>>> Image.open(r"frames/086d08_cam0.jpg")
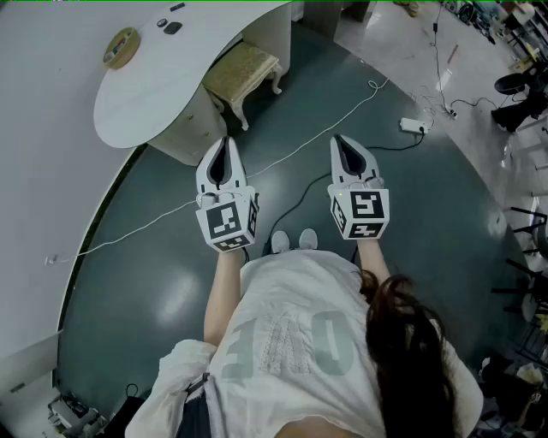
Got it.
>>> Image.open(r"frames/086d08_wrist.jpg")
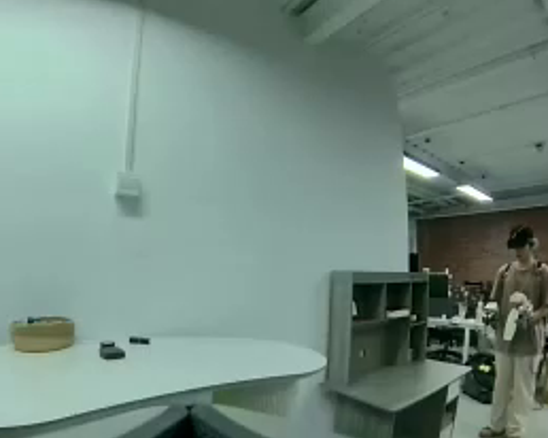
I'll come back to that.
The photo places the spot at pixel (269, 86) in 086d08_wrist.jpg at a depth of 1.65 m.
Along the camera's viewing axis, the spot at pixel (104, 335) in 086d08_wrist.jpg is 1.01 m out.
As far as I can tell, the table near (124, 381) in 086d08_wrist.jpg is 0.64 m from the camera.
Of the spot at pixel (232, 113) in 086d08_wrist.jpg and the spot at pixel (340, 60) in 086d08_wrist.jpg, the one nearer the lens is the spot at pixel (232, 113) in 086d08_wrist.jpg.
